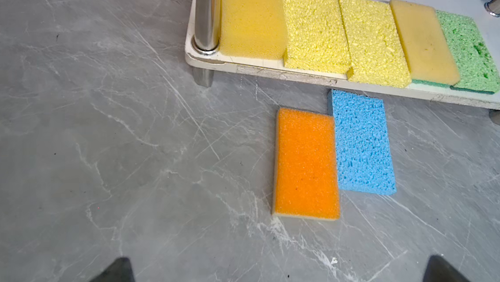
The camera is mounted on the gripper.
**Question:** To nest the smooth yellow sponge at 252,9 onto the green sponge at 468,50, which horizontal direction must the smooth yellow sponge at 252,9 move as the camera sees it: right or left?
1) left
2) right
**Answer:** 2

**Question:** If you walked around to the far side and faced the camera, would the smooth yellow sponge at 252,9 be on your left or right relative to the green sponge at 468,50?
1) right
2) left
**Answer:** 1

